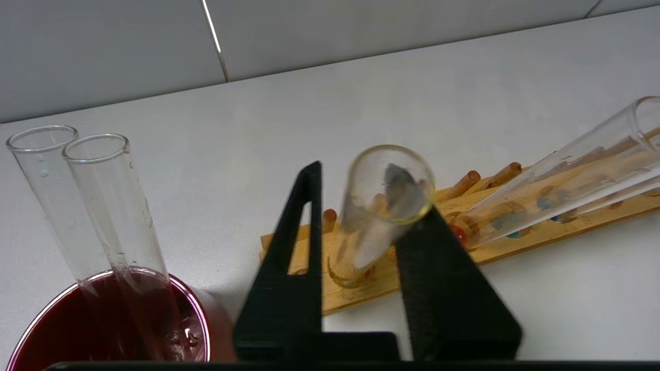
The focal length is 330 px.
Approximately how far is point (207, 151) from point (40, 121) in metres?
0.153

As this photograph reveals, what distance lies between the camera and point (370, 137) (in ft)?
0.957

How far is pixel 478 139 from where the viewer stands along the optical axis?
0.966 ft

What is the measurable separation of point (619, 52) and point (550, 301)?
285 mm

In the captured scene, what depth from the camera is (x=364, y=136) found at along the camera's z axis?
11.47 inches

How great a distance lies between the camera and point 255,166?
0.275 meters

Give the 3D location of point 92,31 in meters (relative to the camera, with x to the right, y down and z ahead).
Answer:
(-0.169, -0.109, 0.237)

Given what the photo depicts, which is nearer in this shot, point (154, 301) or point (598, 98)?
point (154, 301)

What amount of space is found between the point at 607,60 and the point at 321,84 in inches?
11.69

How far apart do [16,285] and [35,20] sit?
0.183 metres

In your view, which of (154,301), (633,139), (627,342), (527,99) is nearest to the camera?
(633,139)

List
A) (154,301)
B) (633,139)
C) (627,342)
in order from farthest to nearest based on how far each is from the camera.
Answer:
1. (627,342)
2. (154,301)
3. (633,139)

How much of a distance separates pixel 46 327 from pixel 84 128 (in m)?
0.199

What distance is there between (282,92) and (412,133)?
0.124 m

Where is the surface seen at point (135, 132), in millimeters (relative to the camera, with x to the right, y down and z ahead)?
(-165, -44, 286)

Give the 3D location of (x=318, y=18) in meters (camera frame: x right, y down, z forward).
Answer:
(-0.006, -0.138, 0.277)

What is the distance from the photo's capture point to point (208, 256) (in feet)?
0.801

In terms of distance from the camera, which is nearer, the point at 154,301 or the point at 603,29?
the point at 154,301

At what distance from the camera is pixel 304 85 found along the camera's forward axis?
31.3cm

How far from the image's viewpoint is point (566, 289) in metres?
0.243

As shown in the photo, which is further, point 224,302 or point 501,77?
point 501,77

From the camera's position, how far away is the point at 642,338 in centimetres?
23.2

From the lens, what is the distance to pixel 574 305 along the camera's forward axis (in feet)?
0.784
